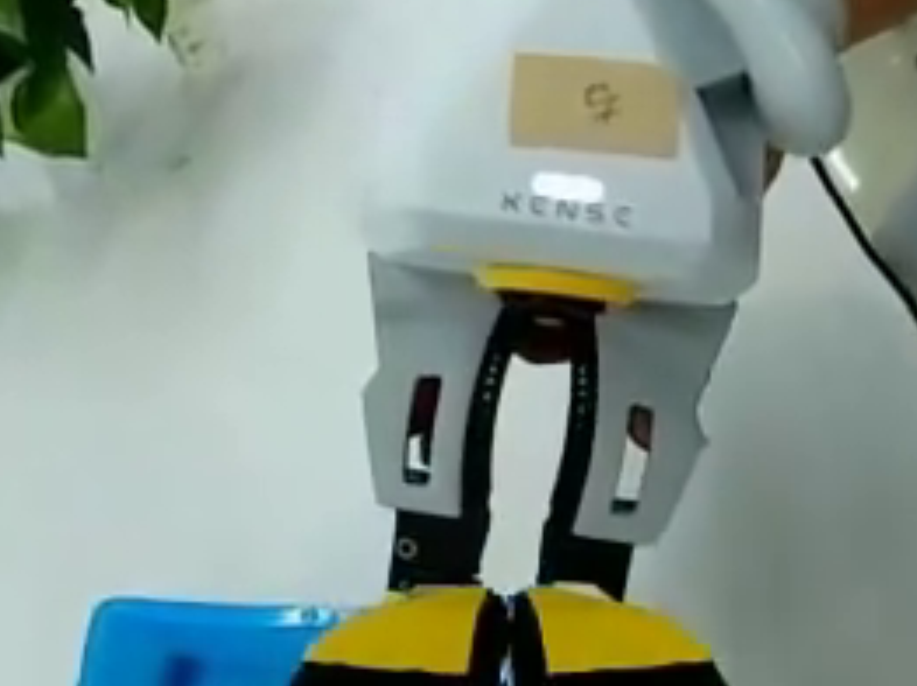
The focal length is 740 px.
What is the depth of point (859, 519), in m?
0.282
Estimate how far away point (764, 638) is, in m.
0.251
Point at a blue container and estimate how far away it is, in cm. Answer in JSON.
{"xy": [180, 680], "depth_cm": 25.4}
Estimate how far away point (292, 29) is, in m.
0.748
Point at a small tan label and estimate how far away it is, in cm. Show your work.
Position in the image: (575, 103)
Endpoints: (513, 99), (677, 112)
Apparent size = sqrt((677 - 513)**2 + (112 - 99)**2) = 165 px
Physical size ~ 2.4 cm
Depth = focal length * physical size / apparent size = 740 * 2.4 / 165 = 10.8 cm
